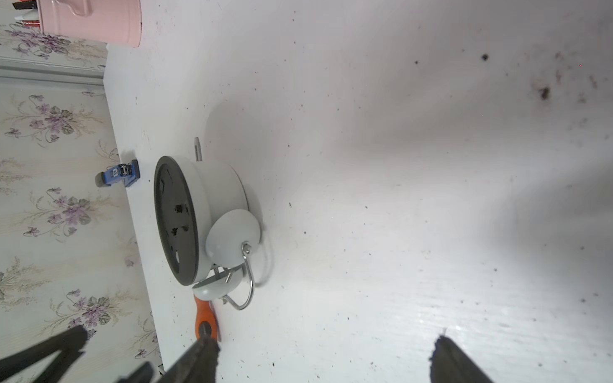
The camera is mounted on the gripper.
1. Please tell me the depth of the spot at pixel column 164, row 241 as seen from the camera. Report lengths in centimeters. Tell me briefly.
I'd say 29.4 cm.
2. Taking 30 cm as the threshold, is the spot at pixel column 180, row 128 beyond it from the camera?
Yep.
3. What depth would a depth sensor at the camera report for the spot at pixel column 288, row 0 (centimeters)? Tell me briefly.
I'd say 18.8 cm.
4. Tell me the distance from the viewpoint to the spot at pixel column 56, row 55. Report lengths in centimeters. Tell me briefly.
About 69.0 cm from the camera.
